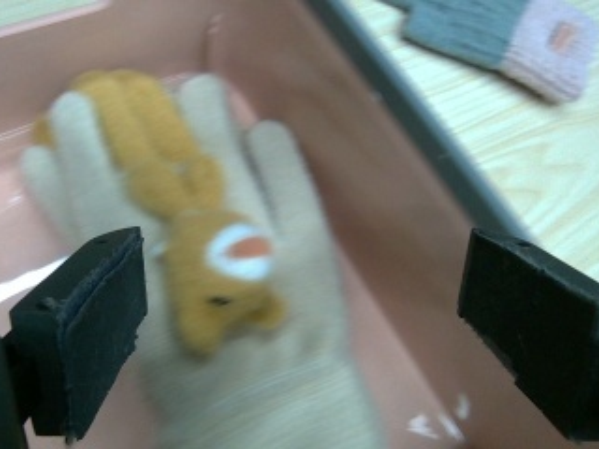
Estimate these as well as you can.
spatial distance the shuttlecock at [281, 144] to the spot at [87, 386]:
Not found
Distance (the spot at [496, 219], the spot at [442, 79]):
16.7 cm
pixel of the cream glove:
[266, 375]
the spot at [152, 393] distance from lens:
13.9 cm
